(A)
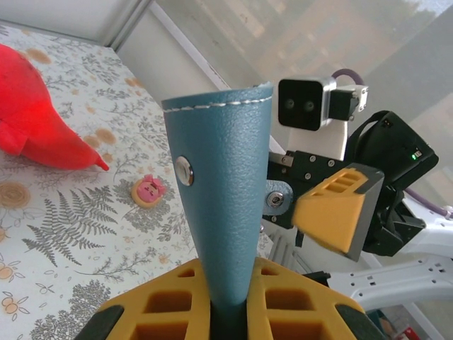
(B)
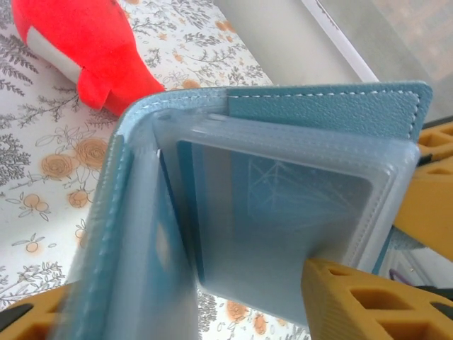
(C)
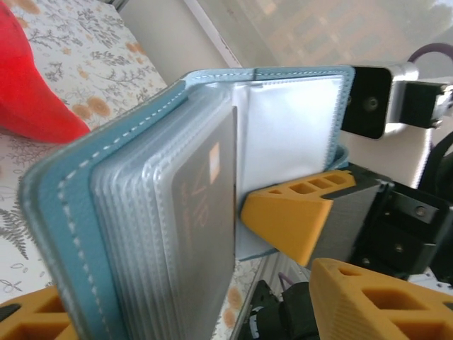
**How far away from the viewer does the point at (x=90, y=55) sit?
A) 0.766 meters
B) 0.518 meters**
B) 0.518 meters

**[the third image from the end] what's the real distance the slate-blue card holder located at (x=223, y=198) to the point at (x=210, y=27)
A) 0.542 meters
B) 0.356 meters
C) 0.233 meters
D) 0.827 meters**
D) 0.827 meters

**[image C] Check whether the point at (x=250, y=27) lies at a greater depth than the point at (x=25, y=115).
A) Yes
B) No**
A) Yes

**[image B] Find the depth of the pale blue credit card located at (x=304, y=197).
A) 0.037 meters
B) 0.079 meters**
B) 0.079 meters

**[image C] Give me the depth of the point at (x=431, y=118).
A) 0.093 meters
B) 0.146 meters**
B) 0.146 meters

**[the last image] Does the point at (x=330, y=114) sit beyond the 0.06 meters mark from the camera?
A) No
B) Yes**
B) Yes

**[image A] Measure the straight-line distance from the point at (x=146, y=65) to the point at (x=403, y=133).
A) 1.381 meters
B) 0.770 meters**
B) 0.770 meters

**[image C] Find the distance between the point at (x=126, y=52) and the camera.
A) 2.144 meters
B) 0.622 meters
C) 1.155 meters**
B) 0.622 meters

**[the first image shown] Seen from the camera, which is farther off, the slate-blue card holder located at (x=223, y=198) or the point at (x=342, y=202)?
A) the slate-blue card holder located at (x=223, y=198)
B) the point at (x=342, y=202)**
B) the point at (x=342, y=202)

